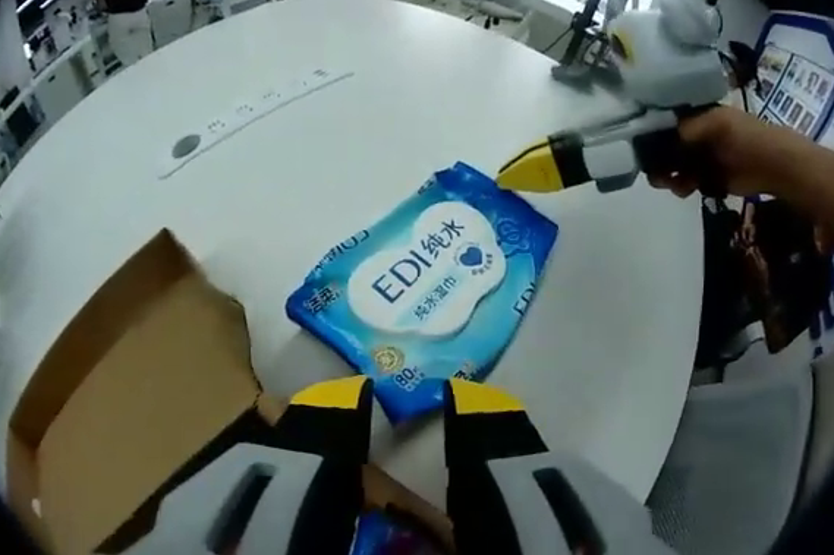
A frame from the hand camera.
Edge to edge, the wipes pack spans 114 mm.
